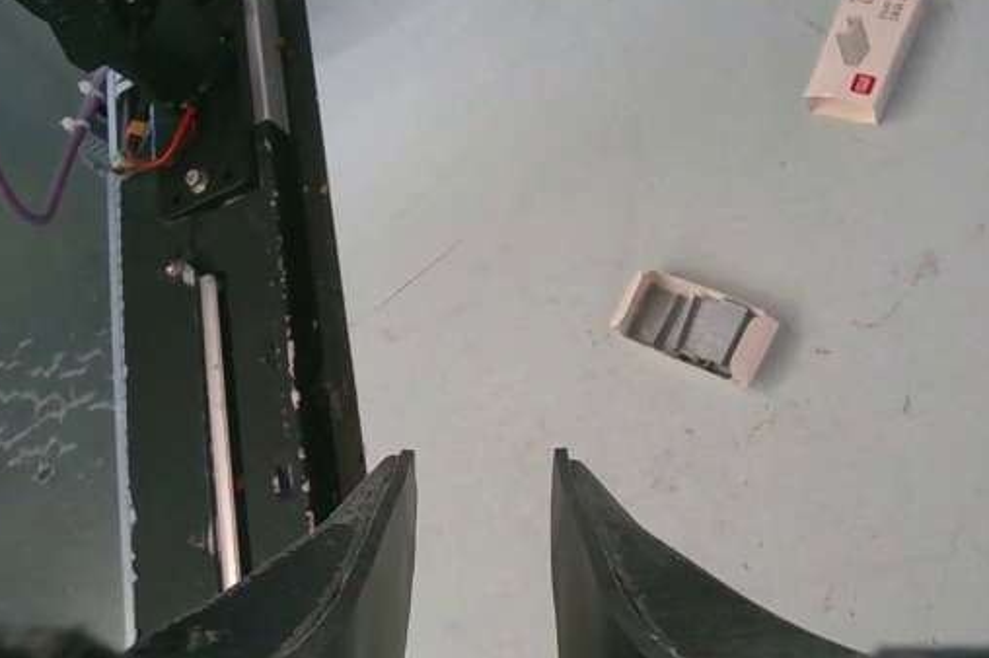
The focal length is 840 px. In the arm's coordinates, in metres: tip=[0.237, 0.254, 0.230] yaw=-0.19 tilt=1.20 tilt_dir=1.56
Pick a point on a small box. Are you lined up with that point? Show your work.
Small box: pixel (875, 24)
Spot straight below the gripper: (701, 554)
Gap right in the image ≈ 0.090 m
Gap up in the image ≈ 0.211 m
Image right, in the arm's axes = (cos(yaw), sin(yaw)) = (cos(-0.19), sin(-0.19)) = (0.982, -0.189)
Image up, in the arm's axes = (-sin(yaw), cos(yaw)) = (0.189, 0.982)
Move = gap right × image right + gap up × image up = 0.090 × (0.982, -0.189) + 0.211 × (0.189, 0.982) = (0.128, 0.190) m
New position = tip + move = (0.237, 0.254) + (0.128, 0.190) = (0.365, 0.444) m
Distance to move = √(0.128² + 0.190²) = 0.229 m
Lined up (within 0.02 m)? 0.229 ≥ 0.02, so no
